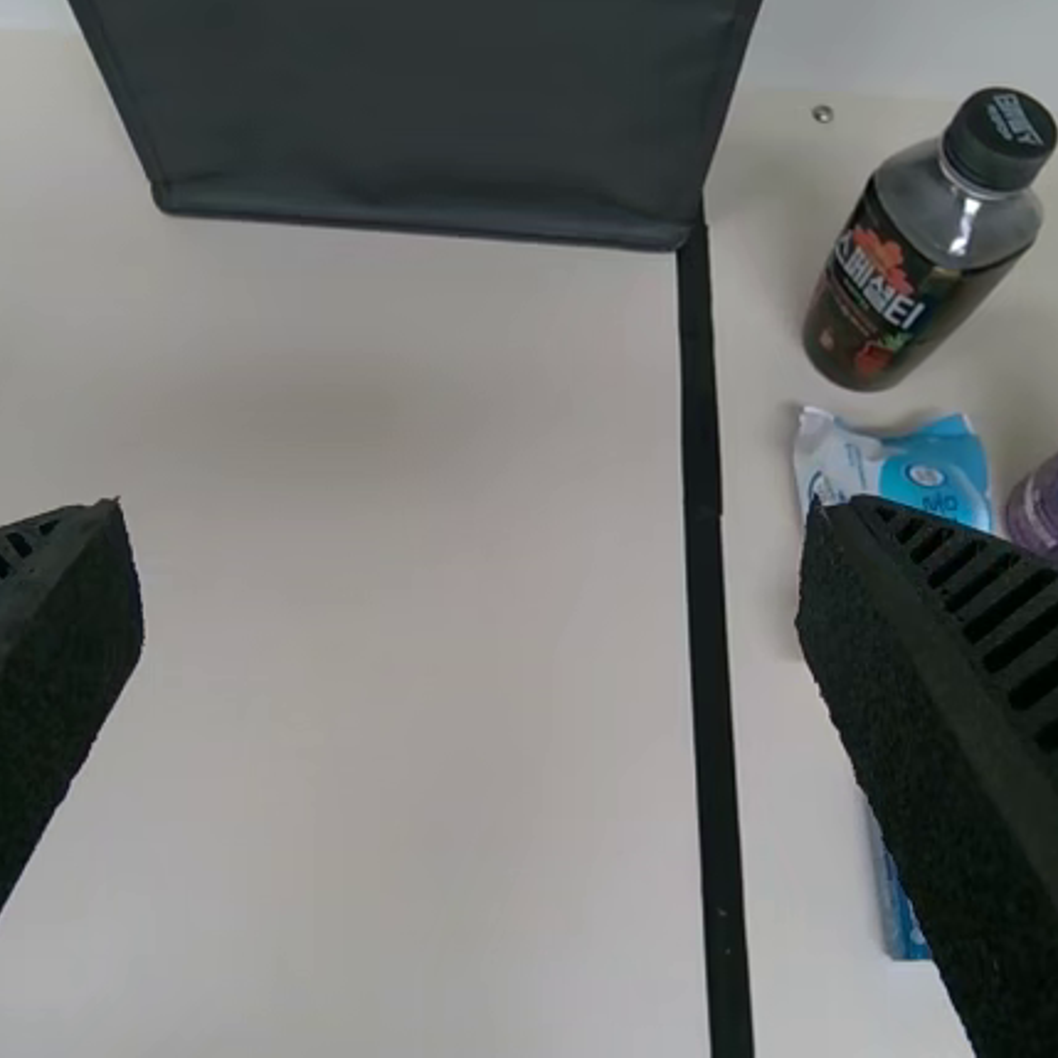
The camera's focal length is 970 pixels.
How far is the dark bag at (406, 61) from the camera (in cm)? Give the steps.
Real span ≈ 28.4 cm
Edges: (99, 61), (738, 61)
Apparent span = 738 − 99 = 639 px
Depth = focal length × real span ÷ apparent span = 970 × 28.4 ÷ 639 = 43.1 cm
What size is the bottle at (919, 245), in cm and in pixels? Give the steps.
Real span ≈ 16.1 cm
Edges: (814, 361), (1045, 107)
Apparent span = √((1045 − 814)² + (361 − 107)²) = 343 px
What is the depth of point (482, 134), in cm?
47.1
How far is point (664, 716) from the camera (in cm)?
43.0
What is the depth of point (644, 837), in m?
0.408
